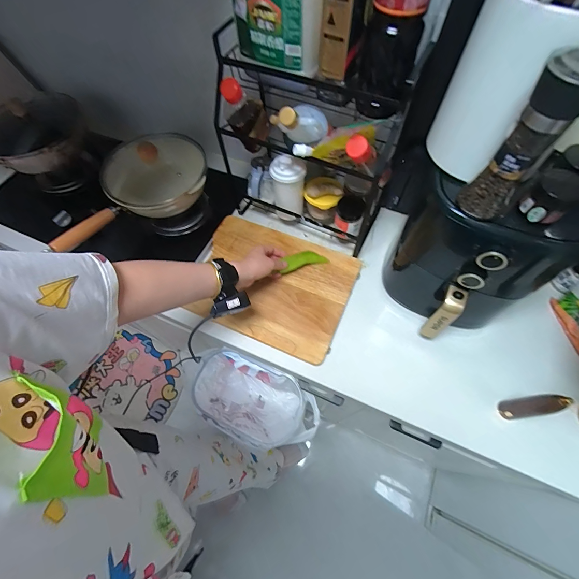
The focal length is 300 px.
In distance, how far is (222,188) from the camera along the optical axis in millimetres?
836

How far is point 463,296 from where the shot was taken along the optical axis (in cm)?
51.6

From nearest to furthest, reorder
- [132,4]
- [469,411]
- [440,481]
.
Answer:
1. [469,411]
2. [132,4]
3. [440,481]

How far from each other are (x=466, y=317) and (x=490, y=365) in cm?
10.8

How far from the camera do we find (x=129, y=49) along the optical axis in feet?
2.828

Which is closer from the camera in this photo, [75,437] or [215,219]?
[75,437]

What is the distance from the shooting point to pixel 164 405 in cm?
135.1

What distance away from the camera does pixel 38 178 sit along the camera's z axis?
845 millimetres

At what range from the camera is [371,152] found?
0.497 m

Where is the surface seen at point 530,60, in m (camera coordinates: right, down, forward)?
(0.258, -0.246, 0.318)

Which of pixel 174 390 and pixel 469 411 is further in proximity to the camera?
pixel 174 390

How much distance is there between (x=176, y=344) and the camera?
144.8cm

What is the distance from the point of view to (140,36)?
80.4cm

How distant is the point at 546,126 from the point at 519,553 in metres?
1.098

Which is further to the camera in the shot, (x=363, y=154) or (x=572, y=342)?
(x=572, y=342)

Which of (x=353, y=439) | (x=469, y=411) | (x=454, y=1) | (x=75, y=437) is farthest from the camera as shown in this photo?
(x=353, y=439)

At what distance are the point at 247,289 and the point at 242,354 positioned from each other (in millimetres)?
156

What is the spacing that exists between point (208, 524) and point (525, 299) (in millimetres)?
1320

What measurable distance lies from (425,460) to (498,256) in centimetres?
107.3

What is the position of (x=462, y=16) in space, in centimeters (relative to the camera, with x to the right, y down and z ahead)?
(25.4, -40.0, 43.4)

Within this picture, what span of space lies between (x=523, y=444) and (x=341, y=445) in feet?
2.991

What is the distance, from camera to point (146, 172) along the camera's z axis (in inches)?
31.44

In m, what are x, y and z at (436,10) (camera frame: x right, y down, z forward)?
(0.231, -0.437, 0.463)
